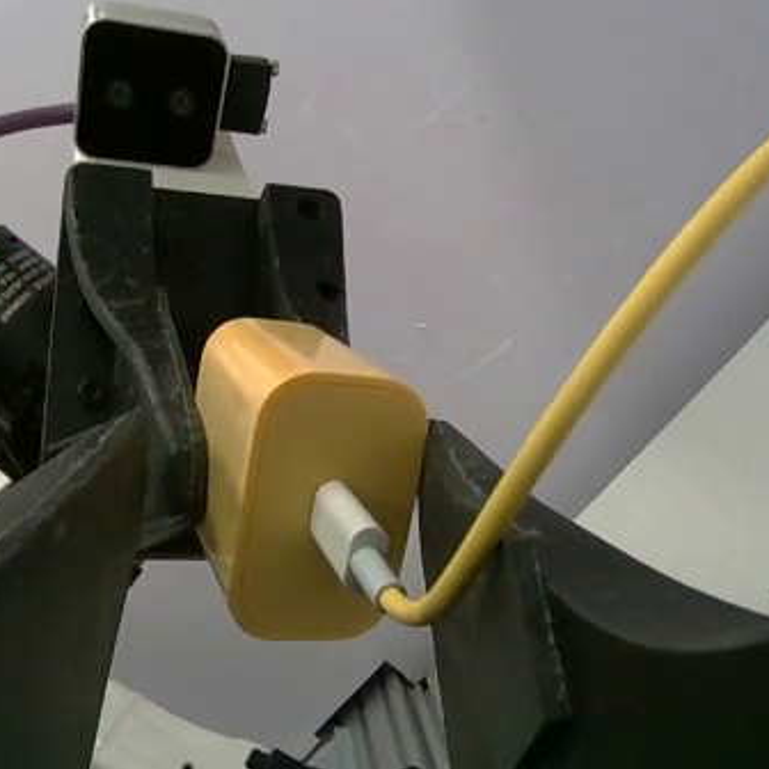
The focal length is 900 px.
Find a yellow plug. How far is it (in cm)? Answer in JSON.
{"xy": [298, 410], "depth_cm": 13.0}
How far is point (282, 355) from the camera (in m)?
0.140
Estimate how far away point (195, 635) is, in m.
0.825
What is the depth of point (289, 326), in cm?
16.4
